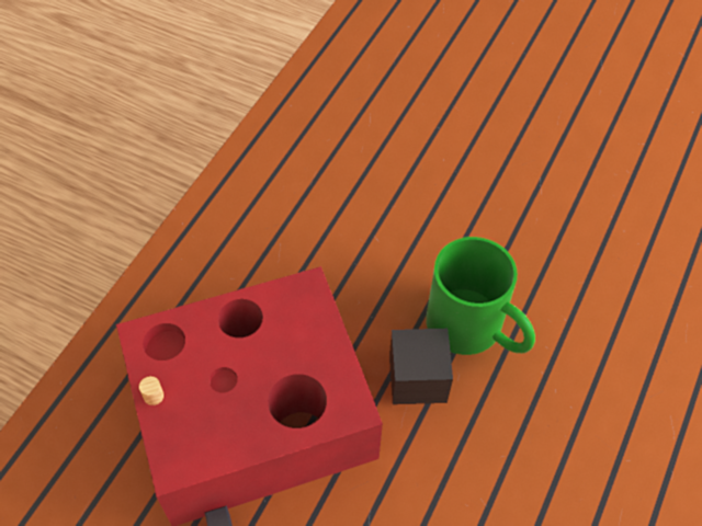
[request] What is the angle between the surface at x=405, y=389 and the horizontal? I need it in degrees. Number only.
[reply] 90
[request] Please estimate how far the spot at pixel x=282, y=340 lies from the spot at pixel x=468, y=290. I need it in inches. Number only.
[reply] 8.2
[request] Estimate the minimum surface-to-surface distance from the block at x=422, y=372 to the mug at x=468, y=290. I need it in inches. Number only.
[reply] 0.2
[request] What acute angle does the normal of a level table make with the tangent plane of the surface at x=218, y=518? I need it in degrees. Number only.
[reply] 90
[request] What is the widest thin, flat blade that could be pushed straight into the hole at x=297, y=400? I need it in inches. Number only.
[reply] 1.9
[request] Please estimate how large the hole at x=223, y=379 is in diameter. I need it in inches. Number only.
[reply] 0.9
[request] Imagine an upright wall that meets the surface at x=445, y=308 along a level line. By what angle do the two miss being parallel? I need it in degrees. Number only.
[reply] 0
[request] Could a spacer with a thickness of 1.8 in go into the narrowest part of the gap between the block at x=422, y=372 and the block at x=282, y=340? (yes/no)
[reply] No
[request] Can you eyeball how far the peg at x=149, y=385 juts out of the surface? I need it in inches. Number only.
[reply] 0.8
